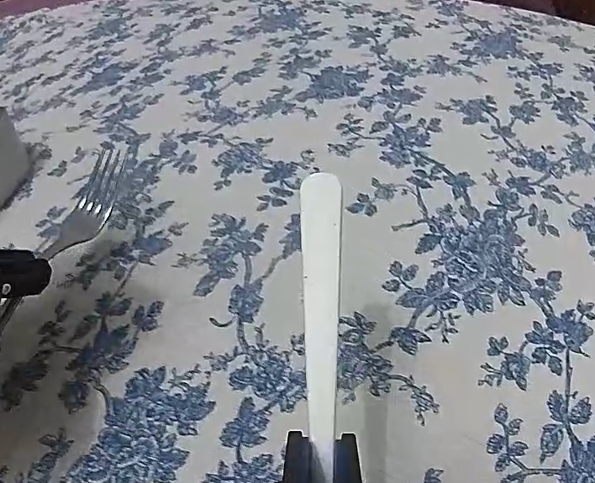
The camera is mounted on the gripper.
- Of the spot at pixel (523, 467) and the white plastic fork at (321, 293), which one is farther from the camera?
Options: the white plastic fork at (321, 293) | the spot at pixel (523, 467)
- the spot at pixel (523, 467)
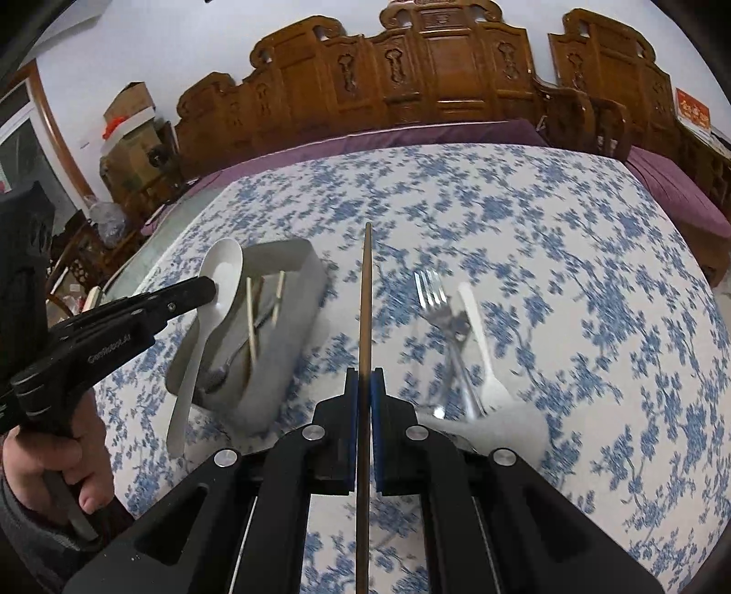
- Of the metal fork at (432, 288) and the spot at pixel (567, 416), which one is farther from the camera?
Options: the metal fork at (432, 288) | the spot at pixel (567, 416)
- the metal fork at (432, 288)
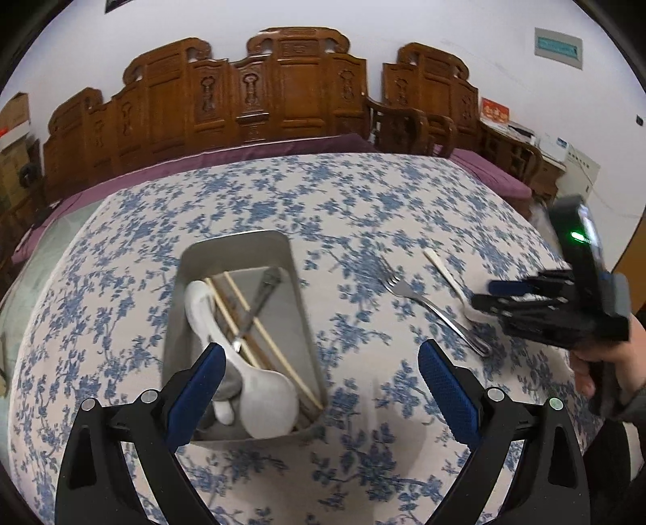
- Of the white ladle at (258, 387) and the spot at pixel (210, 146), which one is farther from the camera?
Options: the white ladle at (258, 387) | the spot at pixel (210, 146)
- the spot at pixel (210, 146)
